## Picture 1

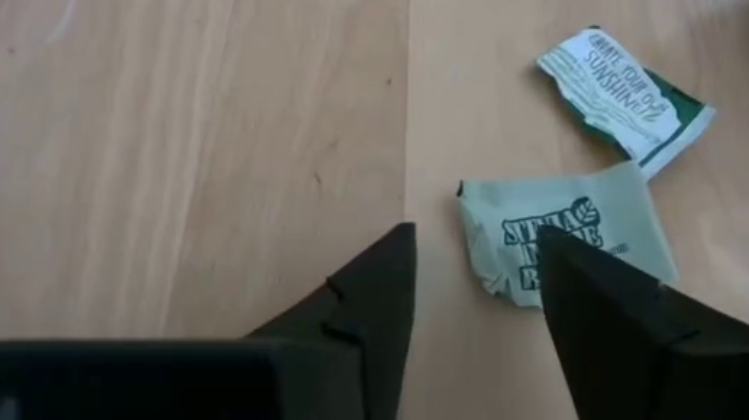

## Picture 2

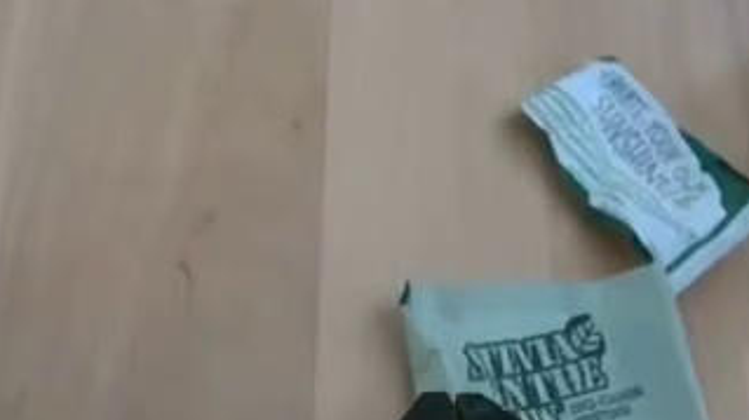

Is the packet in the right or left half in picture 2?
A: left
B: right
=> B
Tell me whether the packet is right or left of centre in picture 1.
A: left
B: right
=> B
